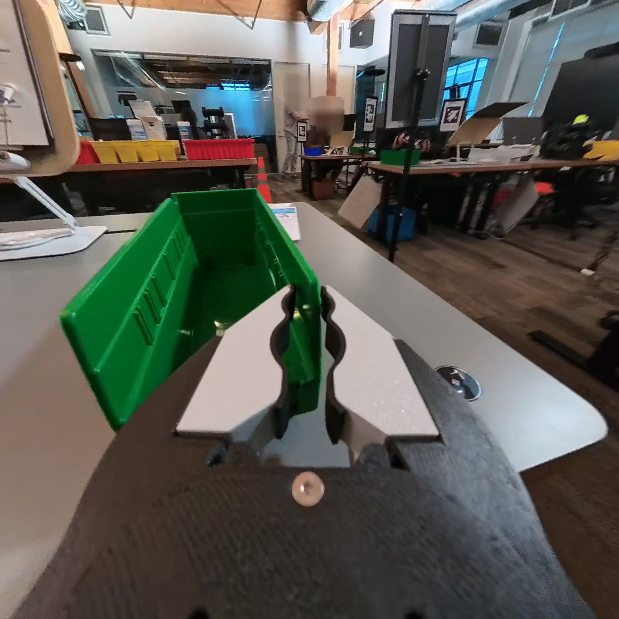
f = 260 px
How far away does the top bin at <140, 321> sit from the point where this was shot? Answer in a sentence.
The distance between the lens and the top bin at <140, 321> is 14.7 cm.
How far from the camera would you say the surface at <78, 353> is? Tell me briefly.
The surface at <78, 353> sits 9.9 cm from the camera.
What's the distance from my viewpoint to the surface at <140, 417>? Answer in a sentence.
The camera is separated from the surface at <140, 417> by 6.7 cm.
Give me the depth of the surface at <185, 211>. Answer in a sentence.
The camera sees the surface at <185, 211> at a depth of 32.0 cm.
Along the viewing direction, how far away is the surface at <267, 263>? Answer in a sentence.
The camera is separated from the surface at <267, 263> by 26.8 cm.
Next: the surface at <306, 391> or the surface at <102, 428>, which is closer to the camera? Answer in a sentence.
Weighing the surface at <306, 391> against the surface at <102, 428> for camera distance, the nearer is the surface at <306, 391>.
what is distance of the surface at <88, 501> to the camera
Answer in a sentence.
Seen from the camera, the surface at <88, 501> lies at a depth of 5.1 cm.
